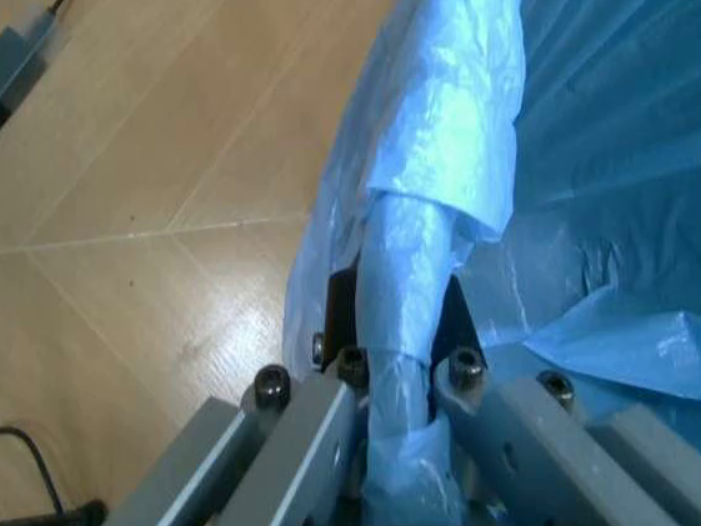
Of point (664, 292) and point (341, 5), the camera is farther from point (341, 5).
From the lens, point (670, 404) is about 20.3 cm away.
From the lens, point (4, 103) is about 58.2 cm away.
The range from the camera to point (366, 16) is 68.4 cm.
